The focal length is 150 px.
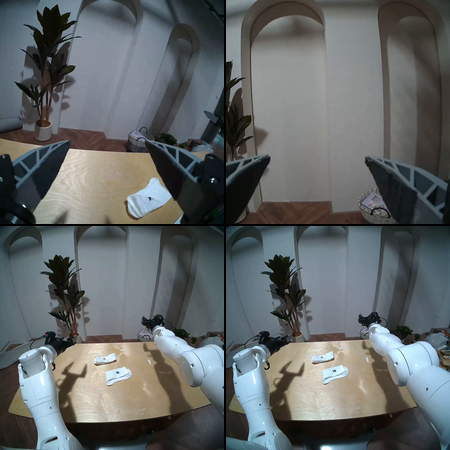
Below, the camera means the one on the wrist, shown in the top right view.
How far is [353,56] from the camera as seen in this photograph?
1.327 m

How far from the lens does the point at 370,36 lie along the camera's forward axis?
133.9cm

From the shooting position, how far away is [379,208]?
0.974 m

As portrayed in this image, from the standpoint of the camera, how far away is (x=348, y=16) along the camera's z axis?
4.292ft

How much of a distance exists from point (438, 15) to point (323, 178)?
2.148 meters

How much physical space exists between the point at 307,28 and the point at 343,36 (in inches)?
16.88

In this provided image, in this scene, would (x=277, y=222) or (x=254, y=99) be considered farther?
(x=254, y=99)

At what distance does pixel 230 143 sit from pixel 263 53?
94.2 centimetres

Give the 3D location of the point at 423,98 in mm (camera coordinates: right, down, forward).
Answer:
(926, -148, 1619)

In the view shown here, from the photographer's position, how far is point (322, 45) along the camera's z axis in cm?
147.6

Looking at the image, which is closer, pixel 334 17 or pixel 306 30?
pixel 334 17

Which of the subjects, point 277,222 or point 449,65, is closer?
point 277,222

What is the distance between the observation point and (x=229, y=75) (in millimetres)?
1183

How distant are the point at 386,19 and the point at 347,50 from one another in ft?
2.192

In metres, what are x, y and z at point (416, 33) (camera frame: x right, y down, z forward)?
(0.890, -0.867, 1.591)

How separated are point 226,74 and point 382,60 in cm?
147.3

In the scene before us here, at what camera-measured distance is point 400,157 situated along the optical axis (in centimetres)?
161.3

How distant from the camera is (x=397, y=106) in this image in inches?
62.49

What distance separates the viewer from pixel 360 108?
1.352 metres

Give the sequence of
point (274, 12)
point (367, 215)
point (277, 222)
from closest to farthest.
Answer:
point (367, 215), point (277, 222), point (274, 12)

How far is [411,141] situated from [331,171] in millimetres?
928

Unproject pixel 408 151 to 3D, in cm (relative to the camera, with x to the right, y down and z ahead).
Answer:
(77.9, 43.0, 162.2)

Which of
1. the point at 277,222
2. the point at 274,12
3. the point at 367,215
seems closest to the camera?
the point at 367,215
